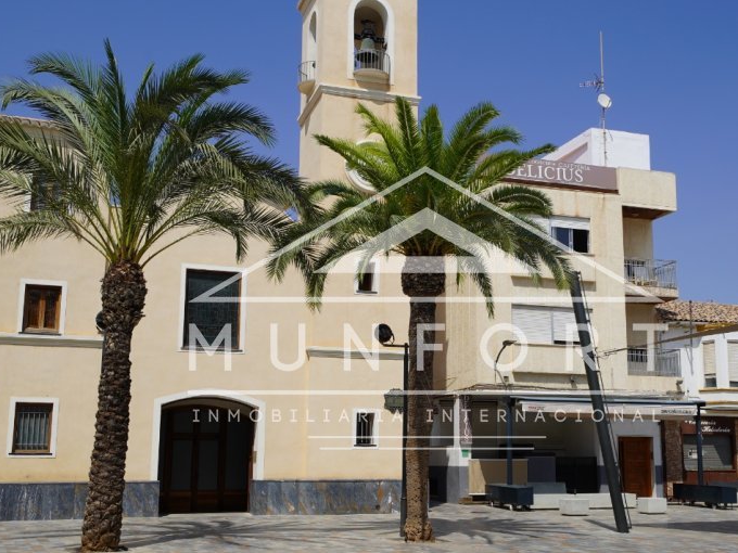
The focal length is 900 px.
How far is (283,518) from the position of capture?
70.6 feet

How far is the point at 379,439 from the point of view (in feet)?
75.8

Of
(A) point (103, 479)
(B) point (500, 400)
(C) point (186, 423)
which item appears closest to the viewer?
(A) point (103, 479)

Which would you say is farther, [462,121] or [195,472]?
[195,472]

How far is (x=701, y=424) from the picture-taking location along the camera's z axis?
99.6ft

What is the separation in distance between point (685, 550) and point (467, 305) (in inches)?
551

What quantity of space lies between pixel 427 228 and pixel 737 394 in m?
19.6

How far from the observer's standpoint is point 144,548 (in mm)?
15606

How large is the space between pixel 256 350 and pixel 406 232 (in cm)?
747

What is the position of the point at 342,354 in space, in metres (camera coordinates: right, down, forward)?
(-0.67, 2.00, 23.20)

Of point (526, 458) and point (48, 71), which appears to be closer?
point (48, 71)

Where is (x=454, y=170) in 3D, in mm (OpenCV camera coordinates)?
(1588, -1956, 16697)

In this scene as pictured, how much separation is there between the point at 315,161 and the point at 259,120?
9507 mm

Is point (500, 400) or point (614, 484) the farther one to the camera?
point (500, 400)

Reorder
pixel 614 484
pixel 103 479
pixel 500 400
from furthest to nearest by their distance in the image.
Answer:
pixel 500 400, pixel 614 484, pixel 103 479

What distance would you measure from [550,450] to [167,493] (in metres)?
13.5

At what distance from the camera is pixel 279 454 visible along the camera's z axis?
22.6 m

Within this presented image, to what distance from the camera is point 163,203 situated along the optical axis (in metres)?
16.2

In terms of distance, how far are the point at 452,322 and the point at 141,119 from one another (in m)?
15.9

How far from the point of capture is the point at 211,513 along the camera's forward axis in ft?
76.5

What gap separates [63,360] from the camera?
21.5m

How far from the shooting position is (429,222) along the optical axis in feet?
54.9

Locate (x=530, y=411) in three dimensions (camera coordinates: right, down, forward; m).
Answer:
(5.23, 4.38, 28.81)
